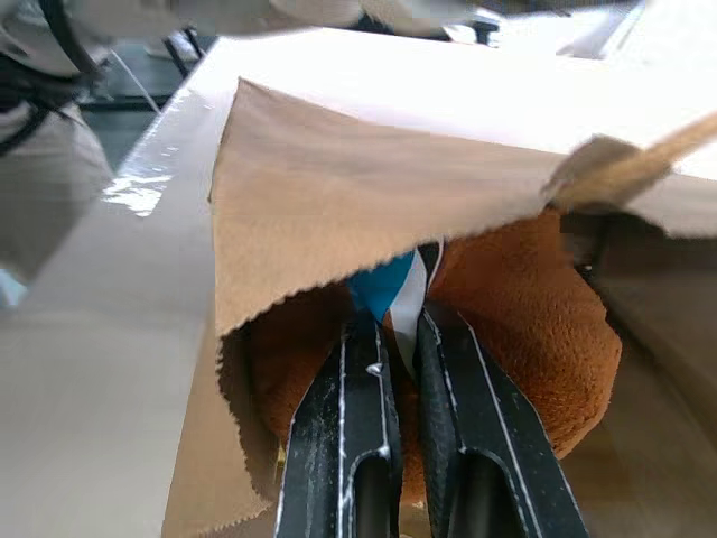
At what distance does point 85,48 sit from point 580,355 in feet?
0.812

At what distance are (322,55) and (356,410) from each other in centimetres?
45.1

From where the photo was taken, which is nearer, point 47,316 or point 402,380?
point 402,380

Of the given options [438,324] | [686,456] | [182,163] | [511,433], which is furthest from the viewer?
[182,163]

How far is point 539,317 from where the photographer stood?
3.82 inches

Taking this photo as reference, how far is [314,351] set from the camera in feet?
0.303

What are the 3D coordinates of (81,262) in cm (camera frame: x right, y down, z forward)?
(-13.6, -0.3, 22.0)

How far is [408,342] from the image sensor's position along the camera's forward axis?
93 millimetres

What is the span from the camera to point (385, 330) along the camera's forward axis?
3.61 inches

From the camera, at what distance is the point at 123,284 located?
0.691 ft

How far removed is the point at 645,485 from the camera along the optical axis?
0.153m

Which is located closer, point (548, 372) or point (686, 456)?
point (548, 372)

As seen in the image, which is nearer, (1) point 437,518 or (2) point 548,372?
(1) point 437,518

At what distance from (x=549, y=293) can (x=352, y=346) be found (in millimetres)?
51

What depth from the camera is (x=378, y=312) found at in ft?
0.311

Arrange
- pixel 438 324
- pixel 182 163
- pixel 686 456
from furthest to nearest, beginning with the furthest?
pixel 182 163, pixel 686 456, pixel 438 324

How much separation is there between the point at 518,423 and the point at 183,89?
1.295ft

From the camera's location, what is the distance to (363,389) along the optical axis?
6.7cm

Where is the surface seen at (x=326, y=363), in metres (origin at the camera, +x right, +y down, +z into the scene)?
(-0.004, 0.016, 0.074)

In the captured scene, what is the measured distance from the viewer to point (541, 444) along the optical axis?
6.1cm

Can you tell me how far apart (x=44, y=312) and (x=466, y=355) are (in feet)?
0.651

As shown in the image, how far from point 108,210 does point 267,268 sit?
22.1 centimetres

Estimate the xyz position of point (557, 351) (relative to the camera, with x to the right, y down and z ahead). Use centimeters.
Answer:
(4.3, 1.7, 9.2)
